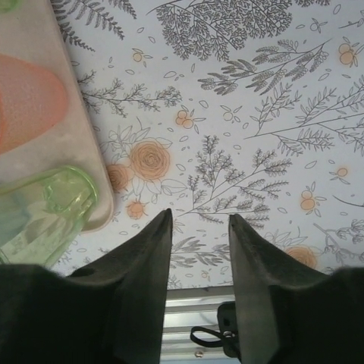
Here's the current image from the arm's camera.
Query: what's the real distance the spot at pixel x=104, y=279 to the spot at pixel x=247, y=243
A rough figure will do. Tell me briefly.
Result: Roughly 5 cm.
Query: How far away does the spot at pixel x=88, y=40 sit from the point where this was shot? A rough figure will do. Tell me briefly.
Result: Close to 26 cm.
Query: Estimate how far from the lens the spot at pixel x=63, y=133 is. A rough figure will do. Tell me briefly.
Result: Somewhere near 29 cm.
